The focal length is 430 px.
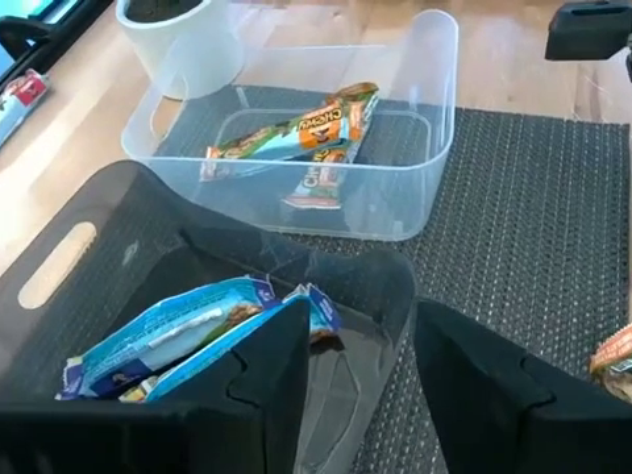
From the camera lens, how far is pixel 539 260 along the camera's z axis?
0.262 m

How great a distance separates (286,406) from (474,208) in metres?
0.245

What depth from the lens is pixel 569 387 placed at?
0.199ft

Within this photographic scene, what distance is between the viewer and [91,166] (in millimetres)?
374

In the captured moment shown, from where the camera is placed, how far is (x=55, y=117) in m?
0.420

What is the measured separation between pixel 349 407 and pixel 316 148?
0.570ft

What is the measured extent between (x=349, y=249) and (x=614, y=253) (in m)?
0.159

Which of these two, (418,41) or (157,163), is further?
(418,41)

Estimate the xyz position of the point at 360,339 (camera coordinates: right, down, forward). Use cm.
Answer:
(2.6, 6.0, 25.1)

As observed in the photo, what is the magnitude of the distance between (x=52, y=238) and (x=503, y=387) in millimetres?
238

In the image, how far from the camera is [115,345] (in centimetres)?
24.0

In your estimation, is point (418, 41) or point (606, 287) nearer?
point (606, 287)

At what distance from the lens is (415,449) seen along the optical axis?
216mm

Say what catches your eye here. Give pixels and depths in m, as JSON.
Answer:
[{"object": "blue bar", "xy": [186, 335], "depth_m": 0.239}]

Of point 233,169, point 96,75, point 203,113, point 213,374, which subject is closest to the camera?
point 213,374

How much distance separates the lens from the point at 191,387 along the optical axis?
0.201ft

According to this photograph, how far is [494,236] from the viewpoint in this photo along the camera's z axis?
10.83 inches

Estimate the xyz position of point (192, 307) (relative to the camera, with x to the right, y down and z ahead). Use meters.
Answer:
(-0.071, 0.040, 0.242)
